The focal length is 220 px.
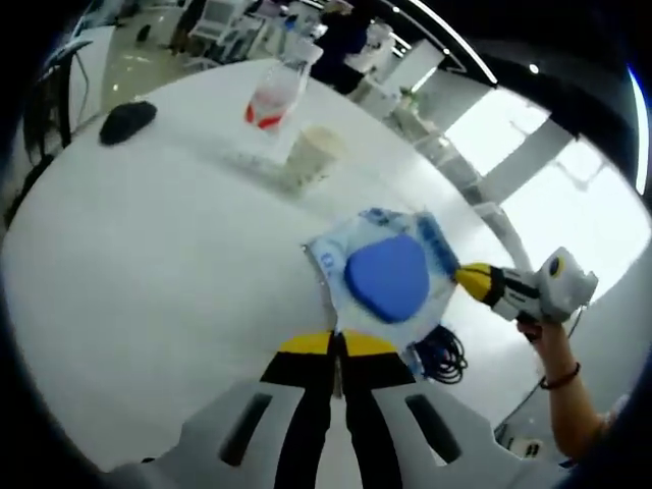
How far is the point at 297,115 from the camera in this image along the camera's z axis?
0.435 metres

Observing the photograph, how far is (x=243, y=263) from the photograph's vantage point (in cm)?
19.2

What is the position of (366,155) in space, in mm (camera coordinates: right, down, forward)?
(80, -213, 519)

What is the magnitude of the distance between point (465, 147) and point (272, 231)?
4.054m

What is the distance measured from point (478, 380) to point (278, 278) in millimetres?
443

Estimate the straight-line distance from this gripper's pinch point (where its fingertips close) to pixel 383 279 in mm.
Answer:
64

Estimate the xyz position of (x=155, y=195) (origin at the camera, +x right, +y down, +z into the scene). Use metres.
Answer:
(-0.185, -0.045, 0.163)

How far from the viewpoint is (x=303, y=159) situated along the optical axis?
246 millimetres

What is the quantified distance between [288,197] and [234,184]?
0.073 meters

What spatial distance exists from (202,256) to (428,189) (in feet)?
2.322

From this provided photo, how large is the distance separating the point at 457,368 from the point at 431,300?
0.126 m

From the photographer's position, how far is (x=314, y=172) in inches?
10.15

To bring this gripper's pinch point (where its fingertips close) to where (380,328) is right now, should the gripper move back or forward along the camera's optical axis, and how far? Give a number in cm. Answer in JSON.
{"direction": "forward", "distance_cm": 3.2}

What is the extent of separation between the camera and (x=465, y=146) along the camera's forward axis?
10.126 feet

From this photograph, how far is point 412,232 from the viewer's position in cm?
23.0

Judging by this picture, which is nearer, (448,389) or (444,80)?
(448,389)

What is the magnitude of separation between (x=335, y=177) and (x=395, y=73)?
547.8 cm

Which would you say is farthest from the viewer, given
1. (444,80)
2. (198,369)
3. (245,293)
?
(444,80)

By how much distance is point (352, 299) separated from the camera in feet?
0.505

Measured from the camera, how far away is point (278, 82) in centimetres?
17.8

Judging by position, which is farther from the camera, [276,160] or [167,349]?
[276,160]

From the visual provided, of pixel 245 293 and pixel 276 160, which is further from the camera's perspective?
pixel 276 160

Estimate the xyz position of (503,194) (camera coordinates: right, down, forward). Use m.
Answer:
(2.222, -0.589, 2.164)

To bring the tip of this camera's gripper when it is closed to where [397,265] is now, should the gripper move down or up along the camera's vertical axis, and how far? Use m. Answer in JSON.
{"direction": "up", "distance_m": 0.027}

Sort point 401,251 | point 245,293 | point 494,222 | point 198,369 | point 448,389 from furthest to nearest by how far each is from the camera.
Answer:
point 494,222 → point 448,389 → point 401,251 → point 245,293 → point 198,369

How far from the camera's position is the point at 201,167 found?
21.4cm

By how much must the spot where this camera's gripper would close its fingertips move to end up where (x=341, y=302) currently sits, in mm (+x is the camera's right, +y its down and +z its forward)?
(7, -7, 22)
